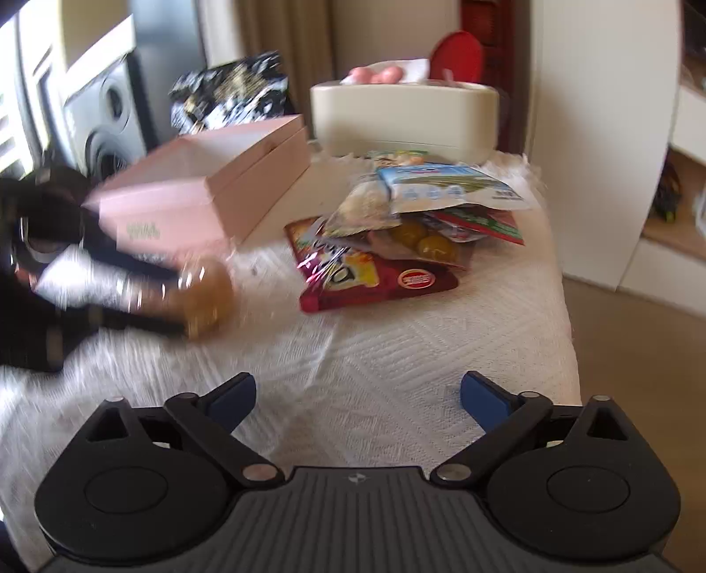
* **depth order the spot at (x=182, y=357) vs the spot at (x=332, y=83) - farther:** spot at (x=332, y=83)
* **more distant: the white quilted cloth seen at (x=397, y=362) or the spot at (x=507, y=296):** spot at (x=507, y=296)
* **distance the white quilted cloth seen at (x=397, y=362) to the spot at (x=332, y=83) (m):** 0.362
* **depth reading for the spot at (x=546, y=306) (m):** 0.176
